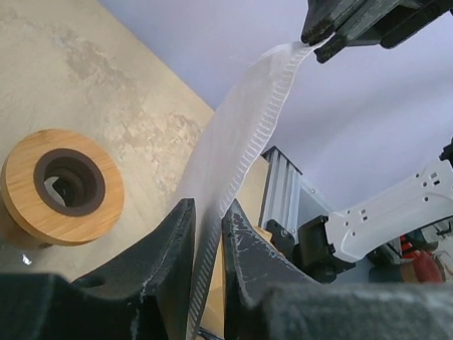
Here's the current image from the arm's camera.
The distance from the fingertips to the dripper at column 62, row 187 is 24 centimeters.
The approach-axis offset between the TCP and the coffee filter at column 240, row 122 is 2 centimeters.
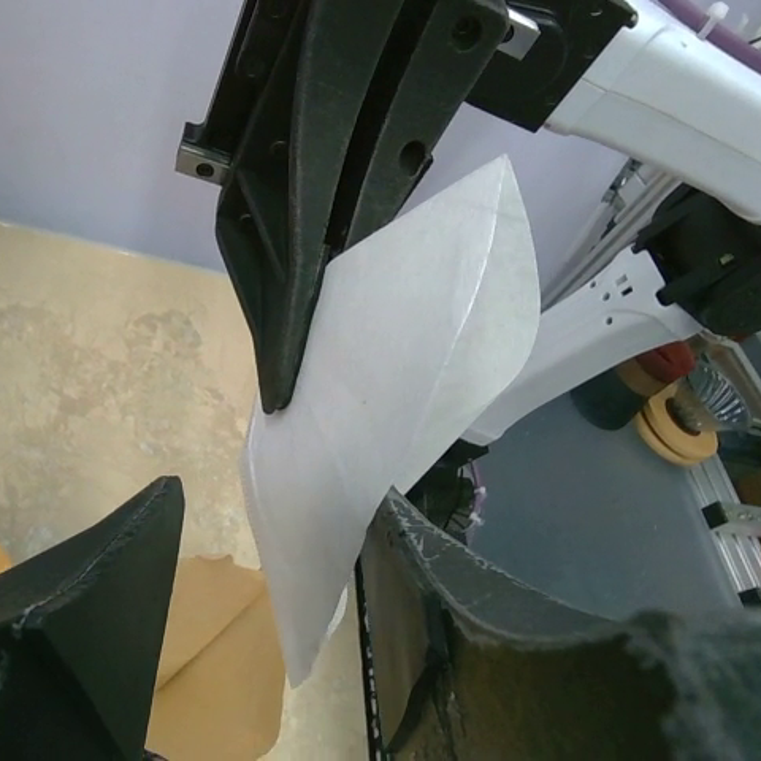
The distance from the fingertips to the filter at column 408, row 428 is 4 centimeters.
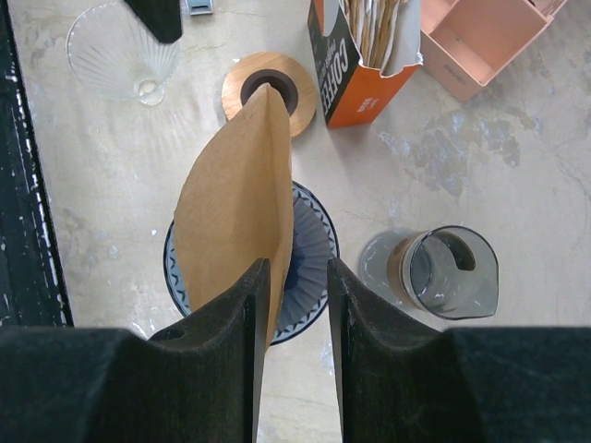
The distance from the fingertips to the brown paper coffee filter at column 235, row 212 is 3 centimeters.
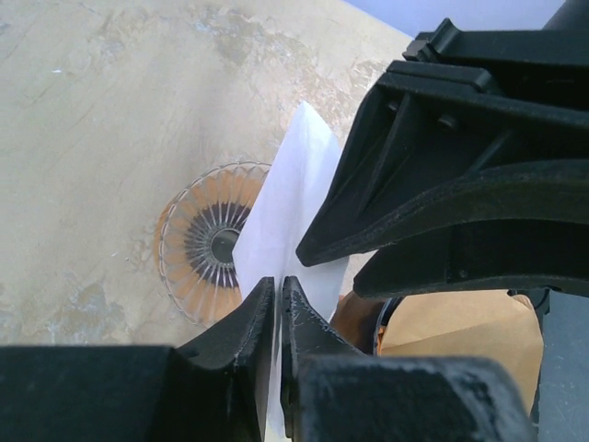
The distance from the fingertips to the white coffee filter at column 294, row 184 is 5 centimeters.
